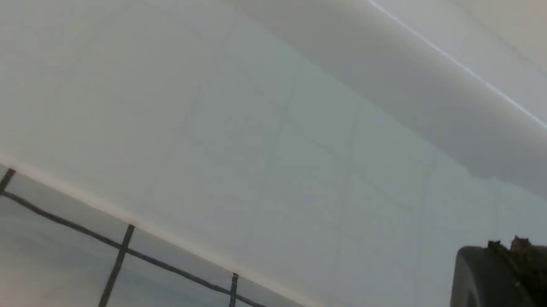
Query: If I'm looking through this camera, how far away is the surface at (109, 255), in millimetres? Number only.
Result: 230
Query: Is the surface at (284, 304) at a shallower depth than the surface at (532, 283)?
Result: Nope.
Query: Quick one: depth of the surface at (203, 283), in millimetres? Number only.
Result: 244
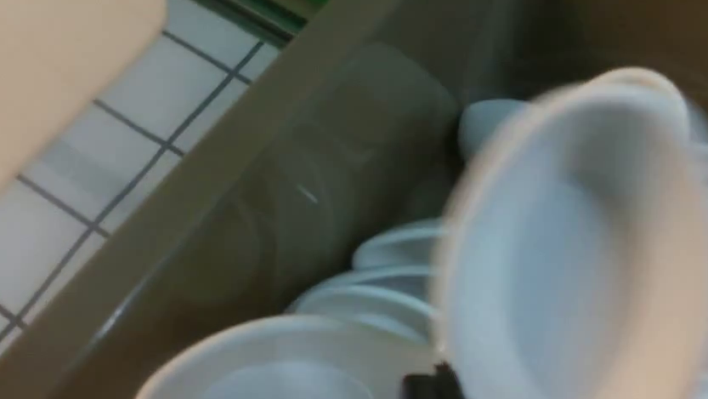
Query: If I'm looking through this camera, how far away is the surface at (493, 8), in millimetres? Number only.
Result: 238
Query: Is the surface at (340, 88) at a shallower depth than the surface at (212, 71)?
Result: Yep.
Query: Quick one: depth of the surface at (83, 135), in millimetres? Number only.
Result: 280
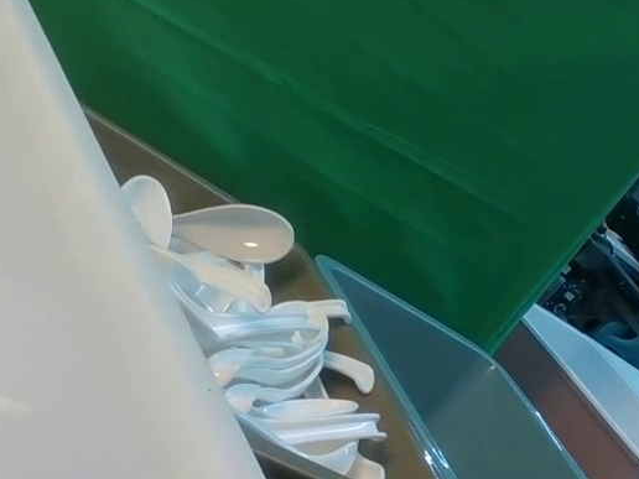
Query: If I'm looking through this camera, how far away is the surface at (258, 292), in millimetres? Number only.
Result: 730
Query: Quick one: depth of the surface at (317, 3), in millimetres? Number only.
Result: 719
